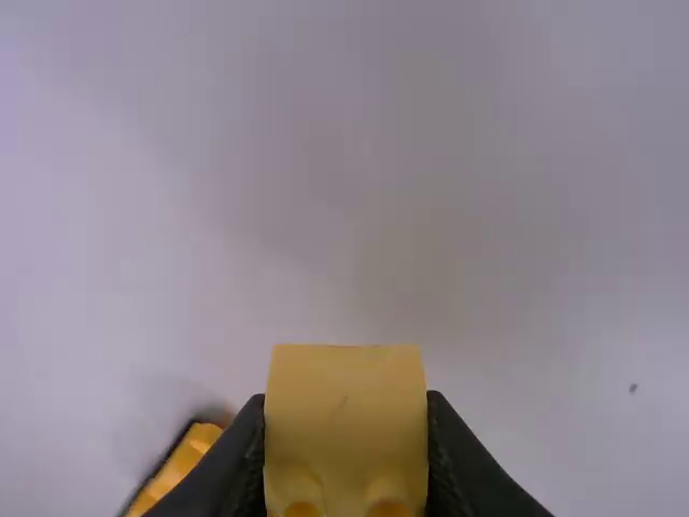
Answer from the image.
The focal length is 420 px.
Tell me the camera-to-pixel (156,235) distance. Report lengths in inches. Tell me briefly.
6 inches.
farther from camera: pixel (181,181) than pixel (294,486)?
Yes
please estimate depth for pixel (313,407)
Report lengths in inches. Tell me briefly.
Close to 3 inches.
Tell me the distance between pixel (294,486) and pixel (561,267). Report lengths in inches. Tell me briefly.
Roughly 4 inches.
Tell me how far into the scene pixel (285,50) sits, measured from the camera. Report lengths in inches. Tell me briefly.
About 4 inches.
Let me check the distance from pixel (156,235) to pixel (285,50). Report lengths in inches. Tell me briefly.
Somewhere around 3 inches.
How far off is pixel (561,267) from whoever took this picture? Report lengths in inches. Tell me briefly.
About 5 inches from the camera.
